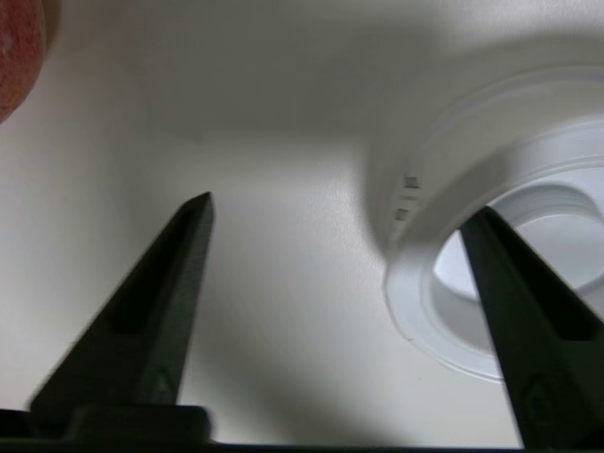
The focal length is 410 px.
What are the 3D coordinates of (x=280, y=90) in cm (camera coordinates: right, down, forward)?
(-0.7, -4.4, 13.3)

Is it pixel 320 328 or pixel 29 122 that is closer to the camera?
pixel 29 122

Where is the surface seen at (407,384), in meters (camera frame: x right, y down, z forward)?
(0.055, 0.083, 0.214)

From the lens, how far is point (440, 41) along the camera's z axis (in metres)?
0.120

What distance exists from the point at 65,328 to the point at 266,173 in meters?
0.150

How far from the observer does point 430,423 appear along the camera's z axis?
0.233 metres

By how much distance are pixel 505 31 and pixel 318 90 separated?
56 mm

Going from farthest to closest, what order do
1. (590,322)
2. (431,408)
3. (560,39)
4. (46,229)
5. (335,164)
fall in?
(431,408), (46,229), (335,164), (560,39), (590,322)

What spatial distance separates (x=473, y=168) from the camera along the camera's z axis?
4.11 inches

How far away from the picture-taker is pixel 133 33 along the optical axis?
12.7 cm

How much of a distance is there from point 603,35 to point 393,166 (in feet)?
0.223

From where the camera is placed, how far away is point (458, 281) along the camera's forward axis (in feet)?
0.507

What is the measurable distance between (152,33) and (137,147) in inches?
1.61

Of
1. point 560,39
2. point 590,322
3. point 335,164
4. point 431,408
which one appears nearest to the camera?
point 590,322

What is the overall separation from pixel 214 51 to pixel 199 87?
0.042 ft

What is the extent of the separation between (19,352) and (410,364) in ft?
0.719

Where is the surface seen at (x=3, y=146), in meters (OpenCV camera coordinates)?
(-0.114, -0.031, 0.155)

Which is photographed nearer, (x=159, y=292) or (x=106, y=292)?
(x=159, y=292)

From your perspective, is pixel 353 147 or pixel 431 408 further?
pixel 431 408

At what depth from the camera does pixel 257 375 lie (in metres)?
0.222

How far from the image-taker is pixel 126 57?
0.431 feet

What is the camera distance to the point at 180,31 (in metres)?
0.125

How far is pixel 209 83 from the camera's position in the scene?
134 millimetres
